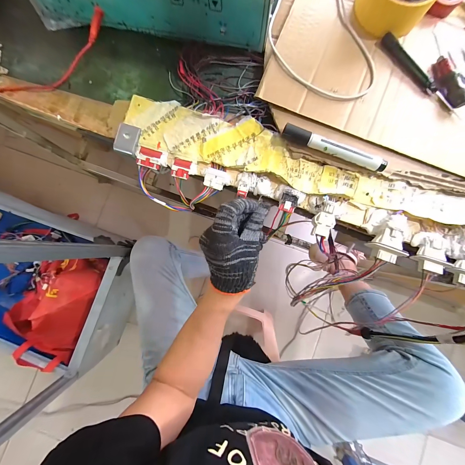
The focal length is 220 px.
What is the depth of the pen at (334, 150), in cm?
27.4
